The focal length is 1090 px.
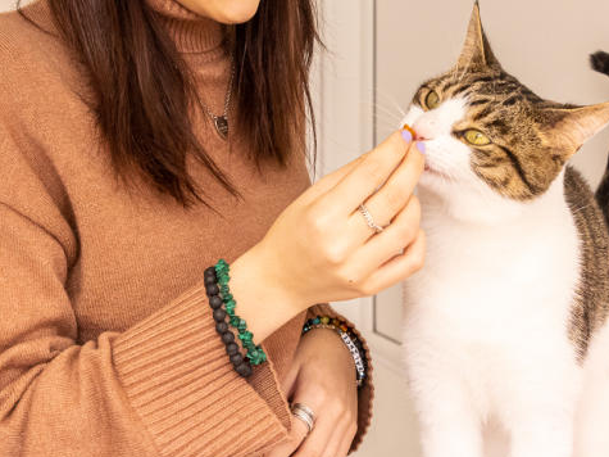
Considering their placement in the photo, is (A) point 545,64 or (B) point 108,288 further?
(A) point 545,64

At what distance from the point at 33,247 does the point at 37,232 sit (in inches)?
0.5

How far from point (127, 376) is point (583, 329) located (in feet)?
1.23

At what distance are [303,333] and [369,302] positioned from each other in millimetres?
857

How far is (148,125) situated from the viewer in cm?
85

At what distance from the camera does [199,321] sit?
743 millimetres

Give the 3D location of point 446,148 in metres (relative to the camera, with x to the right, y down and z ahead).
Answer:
(0.11, -0.06, 0.82)

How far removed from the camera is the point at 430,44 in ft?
5.07

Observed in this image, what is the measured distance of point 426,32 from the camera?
5.11 feet

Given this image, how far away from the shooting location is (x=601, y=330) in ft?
3.06

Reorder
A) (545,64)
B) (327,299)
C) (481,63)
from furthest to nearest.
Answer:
(545,64) > (481,63) > (327,299)

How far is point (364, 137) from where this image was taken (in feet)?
5.95

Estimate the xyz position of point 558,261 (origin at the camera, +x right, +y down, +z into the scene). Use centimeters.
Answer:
(20, 3, 86)

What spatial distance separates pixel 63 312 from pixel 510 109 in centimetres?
36

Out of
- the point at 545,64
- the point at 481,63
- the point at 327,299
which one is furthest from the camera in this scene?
the point at 545,64

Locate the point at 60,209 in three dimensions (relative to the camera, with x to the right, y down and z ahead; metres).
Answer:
(-0.18, -0.02, 0.83)

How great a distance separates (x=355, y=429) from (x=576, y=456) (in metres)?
0.20

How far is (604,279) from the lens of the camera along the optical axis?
3.09ft

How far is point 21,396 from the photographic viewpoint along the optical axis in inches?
29.2

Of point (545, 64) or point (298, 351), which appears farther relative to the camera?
point (545, 64)

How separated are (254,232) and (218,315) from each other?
19cm

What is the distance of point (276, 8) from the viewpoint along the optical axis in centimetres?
99
